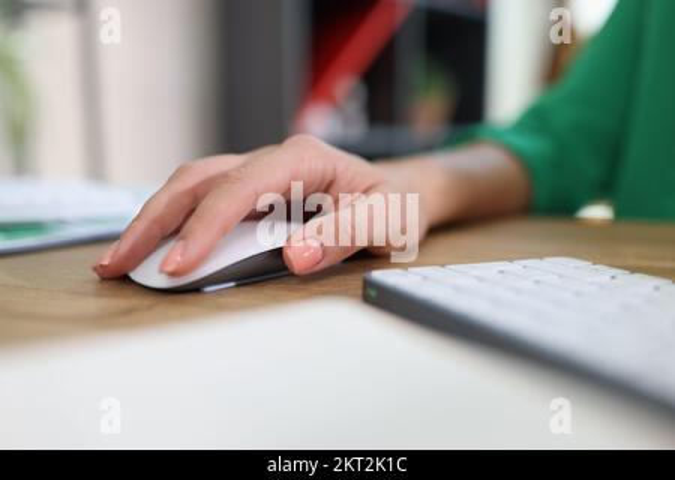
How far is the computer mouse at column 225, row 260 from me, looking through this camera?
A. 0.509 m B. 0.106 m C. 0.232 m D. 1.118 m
A. 0.509 m
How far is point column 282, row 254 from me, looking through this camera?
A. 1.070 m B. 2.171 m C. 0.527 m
C. 0.527 m
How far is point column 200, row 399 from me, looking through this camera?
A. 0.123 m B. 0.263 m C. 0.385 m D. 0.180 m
C. 0.385 m
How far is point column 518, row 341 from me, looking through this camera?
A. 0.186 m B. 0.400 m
B. 0.400 m
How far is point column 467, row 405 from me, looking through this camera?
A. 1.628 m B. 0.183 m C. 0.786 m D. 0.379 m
D. 0.379 m
